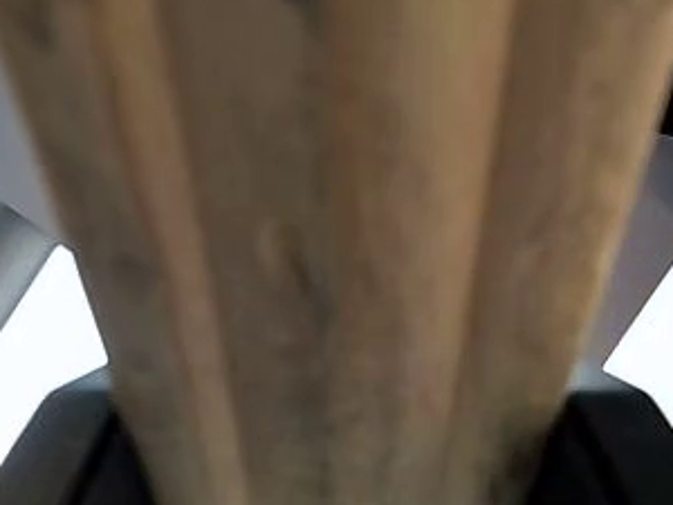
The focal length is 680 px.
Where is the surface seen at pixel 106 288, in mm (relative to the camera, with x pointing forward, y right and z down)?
(61, -21, 3)

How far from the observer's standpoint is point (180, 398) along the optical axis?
0.213 ft

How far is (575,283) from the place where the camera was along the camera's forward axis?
0.06 metres

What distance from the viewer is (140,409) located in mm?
67

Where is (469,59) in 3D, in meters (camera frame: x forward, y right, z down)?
(0.053, 0.010, -0.014)

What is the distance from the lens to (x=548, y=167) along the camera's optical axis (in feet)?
0.19

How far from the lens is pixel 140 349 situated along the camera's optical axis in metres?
0.06

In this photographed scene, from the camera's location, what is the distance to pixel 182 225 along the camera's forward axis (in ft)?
0.19

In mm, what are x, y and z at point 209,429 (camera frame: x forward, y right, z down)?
(66, -13, 18)

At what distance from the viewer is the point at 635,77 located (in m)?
0.06

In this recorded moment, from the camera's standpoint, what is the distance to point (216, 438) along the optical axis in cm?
6.6

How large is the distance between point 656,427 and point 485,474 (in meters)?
0.02

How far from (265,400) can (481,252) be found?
0.02 metres

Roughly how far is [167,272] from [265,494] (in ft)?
0.09

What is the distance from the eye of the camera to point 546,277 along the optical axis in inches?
2.41

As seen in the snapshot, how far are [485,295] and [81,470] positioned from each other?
41 millimetres

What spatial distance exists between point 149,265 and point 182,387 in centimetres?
1.3
